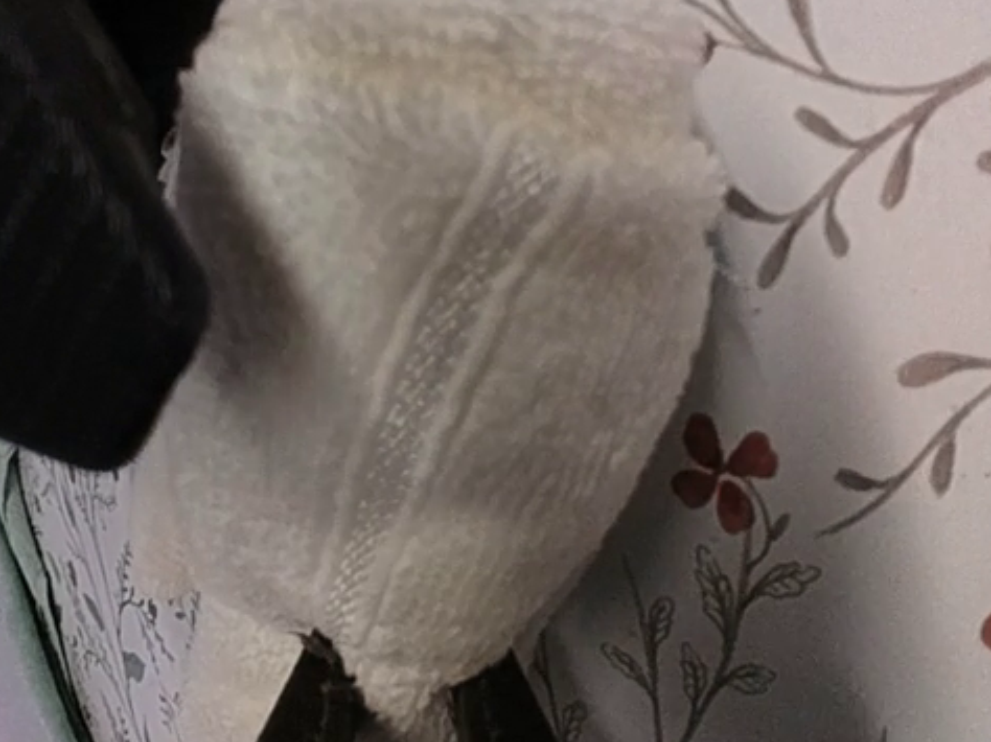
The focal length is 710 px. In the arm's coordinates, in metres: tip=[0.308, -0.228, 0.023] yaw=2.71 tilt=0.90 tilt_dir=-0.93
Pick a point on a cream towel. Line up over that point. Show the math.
Cream towel: at (444, 341)
Where the gripper would land: (508, 599)
Error right in the image ~ 0.022 m, after correcting for the viewing angle (in raw pixels, the point is left of the landing spot)
Error up in the image ~ 0.049 m
Image right, in the arm's axes = (cos(yaw), sin(yaw)) = (cos(2.71), sin(2.71)) = (-0.908, 0.418)
Image up, in the arm's axes = (-sin(yaw), cos(yaw)) = (-0.418, -0.908)
Move = error right * image right + error up * image up = 0.022 * (-0.908, 0.418) + 0.049 * (-0.418, -0.908) = (-0.040, -0.035) m
New position = tip + move = (0.308, -0.228) + (-0.040, -0.035) = (0.268, -0.263) m
Length of the move = sqrt((-0.040)**2 + (-0.035)**2) = 0.053 m
Lined up to begin with (within 0.02 m)? 0.053 >= 0.02, so no
